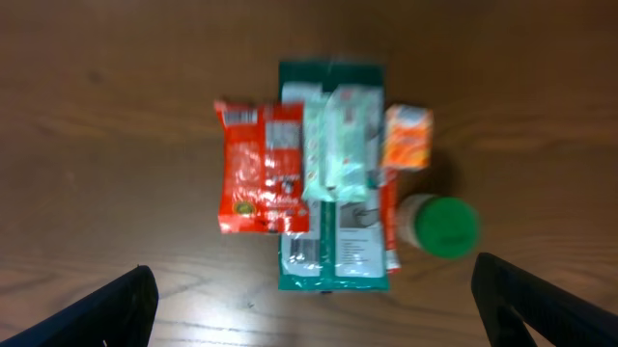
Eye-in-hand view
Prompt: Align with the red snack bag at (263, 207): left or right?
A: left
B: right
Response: A: left

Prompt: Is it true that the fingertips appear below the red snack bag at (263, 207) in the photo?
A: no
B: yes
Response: B: yes

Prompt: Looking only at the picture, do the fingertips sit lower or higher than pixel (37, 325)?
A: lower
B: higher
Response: B: higher

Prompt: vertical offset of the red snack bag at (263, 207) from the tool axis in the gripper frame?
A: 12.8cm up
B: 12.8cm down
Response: B: 12.8cm down

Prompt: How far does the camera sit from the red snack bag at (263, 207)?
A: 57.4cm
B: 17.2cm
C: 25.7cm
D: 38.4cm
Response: D: 38.4cm

